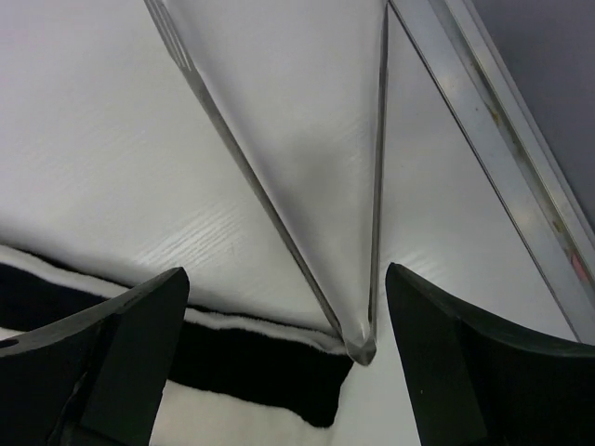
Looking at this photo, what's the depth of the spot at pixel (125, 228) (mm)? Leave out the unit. 252
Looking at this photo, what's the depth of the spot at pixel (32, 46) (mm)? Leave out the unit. 235
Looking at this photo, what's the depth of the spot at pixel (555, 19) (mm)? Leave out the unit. 206
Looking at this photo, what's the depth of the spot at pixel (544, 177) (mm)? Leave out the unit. 248
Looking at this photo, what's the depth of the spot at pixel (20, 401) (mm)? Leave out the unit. 60
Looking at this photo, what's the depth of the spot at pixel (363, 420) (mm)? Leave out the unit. 270
